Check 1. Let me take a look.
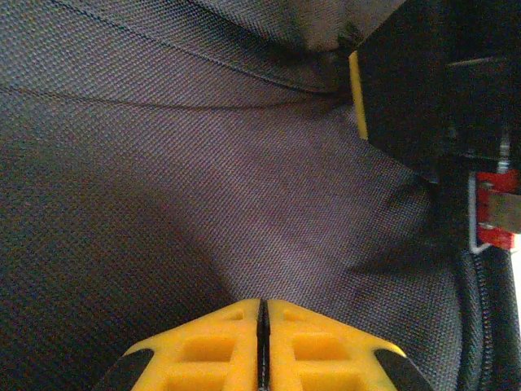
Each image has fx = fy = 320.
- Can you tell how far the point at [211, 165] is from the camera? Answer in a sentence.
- Relative to the camera, the point at [211, 165] sits at a depth of 119 mm.
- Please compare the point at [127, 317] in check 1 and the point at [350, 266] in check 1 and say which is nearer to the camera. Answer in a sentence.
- Comparing how far the point at [127, 317] in check 1 and the point at [350, 266] in check 1 are from the camera, the nearer is the point at [127, 317] in check 1.
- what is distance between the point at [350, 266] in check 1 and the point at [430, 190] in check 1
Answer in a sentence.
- Measured in 3D, the distance from the point at [350, 266] in check 1 to the point at [430, 190] in check 1 is 51 mm.
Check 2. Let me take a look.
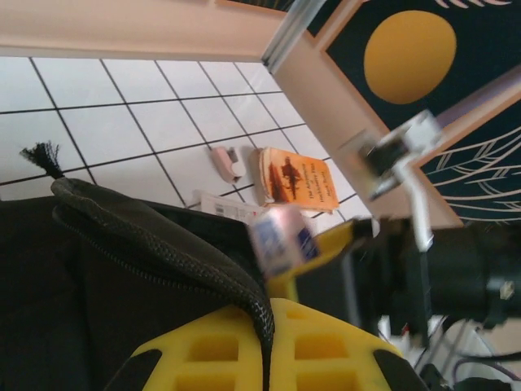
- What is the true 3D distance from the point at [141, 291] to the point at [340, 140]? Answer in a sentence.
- A straight line from the point at [141, 291] to the point at [340, 140] would be 626 mm long.
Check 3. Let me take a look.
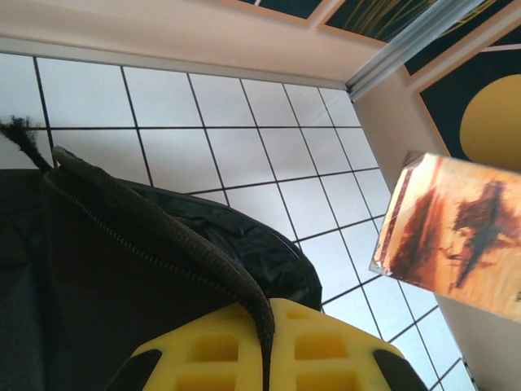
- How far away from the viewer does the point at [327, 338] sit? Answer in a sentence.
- The camera sees the point at [327, 338] at a depth of 71 mm.
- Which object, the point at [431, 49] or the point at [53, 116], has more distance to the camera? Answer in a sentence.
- In this photo, of the point at [431, 49] and the point at [53, 116], the more distant one is the point at [431, 49].
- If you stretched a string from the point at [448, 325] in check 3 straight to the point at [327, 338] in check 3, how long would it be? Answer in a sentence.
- The actual distance between the point at [448, 325] in check 3 and the point at [327, 338] in check 3 is close to 781 mm.
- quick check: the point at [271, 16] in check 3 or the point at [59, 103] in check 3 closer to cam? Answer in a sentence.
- Out of the point at [271, 16] in check 3 and the point at [59, 103] in check 3, closest to the camera is the point at [59, 103] in check 3.
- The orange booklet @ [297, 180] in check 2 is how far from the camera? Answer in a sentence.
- As far as I can tell, the orange booklet @ [297, 180] in check 2 is 593 mm from the camera.
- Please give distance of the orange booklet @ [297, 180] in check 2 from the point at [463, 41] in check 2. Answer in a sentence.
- The 3D distance between the orange booklet @ [297, 180] in check 2 and the point at [463, 41] in check 2 comes to 399 mm.
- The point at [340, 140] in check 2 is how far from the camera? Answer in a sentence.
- The point at [340, 140] in check 2 has a depth from the camera of 799 mm.
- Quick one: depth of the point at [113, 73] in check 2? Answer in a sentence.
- In camera coordinates, the point at [113, 73] in check 2 has a depth of 527 mm.
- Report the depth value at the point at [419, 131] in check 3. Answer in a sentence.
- The distance between the camera and the point at [419, 131] in check 3 comes out to 702 mm.
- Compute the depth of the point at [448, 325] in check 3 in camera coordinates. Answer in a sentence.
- Measured from the camera, the point at [448, 325] in check 3 is 696 mm away.
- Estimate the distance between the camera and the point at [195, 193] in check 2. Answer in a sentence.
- The picture puts the point at [195, 193] in check 2 at a depth of 489 mm.
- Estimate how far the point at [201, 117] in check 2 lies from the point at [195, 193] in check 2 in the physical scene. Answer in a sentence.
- Going straight from the point at [195, 193] in check 2 to the point at [201, 117] in check 2 covers 168 mm.
